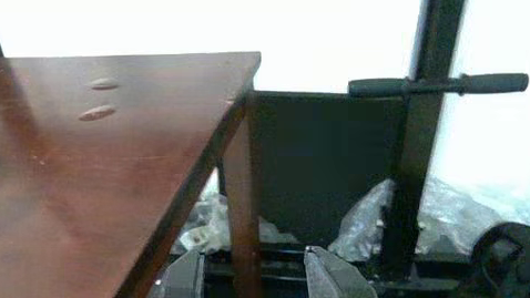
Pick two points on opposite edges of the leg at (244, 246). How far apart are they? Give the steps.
Actual size: about 4.3 cm
Edge pixels: (231, 248), (258, 245)
Apparent size = sqrt((258 - 231)^2 + (248 - 245)^2) = 27 px
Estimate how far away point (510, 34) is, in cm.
76.1
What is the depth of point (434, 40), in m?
0.683
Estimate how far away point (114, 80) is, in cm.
58.1
